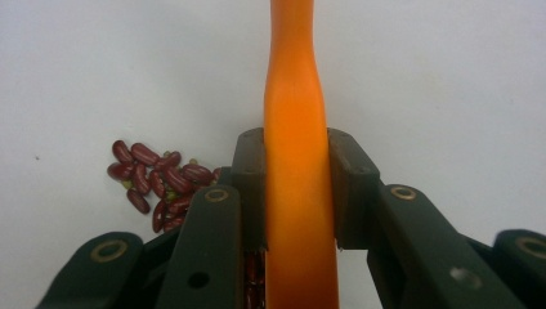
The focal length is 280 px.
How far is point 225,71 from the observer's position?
16.8 centimetres

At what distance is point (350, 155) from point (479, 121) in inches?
6.26

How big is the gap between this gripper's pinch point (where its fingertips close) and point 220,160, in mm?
57

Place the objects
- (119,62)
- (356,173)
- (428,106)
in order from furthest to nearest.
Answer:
(428,106) → (119,62) → (356,173)

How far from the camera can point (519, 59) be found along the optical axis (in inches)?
8.20

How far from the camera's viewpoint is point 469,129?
0.613 ft

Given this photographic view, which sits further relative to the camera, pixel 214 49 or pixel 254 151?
pixel 214 49

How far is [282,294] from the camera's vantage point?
0.269 feet

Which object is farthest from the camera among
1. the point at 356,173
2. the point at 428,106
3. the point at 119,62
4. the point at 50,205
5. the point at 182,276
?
the point at 428,106

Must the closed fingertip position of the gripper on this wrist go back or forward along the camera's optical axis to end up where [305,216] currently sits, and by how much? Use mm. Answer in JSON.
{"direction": "back", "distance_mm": 28}

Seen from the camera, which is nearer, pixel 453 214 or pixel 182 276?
pixel 182 276

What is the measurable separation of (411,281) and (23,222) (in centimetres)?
16.7

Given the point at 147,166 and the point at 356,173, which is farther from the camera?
the point at 147,166

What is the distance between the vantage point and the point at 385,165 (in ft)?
0.561

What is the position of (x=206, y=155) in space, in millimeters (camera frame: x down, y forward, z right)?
(1, 154, -36)

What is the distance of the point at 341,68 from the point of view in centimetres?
18.1

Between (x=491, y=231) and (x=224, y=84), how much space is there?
0.187 metres

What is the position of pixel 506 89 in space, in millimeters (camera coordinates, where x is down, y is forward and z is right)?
(-47, 200, 168)

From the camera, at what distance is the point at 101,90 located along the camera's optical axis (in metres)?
0.153

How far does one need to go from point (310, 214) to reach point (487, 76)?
0.198 m

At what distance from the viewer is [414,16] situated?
20.2 cm

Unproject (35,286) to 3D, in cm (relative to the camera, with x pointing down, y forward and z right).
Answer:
(6.1, 12.9, -11.0)

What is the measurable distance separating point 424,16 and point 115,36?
0.209 metres

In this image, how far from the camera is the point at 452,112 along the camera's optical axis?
0.188m

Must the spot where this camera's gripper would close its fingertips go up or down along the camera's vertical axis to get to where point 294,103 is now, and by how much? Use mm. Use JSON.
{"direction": "up", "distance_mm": 21}

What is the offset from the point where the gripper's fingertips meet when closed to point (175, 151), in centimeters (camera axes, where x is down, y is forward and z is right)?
(-0.8, 4.0, -6.2)

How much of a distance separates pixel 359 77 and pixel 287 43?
0.380 feet
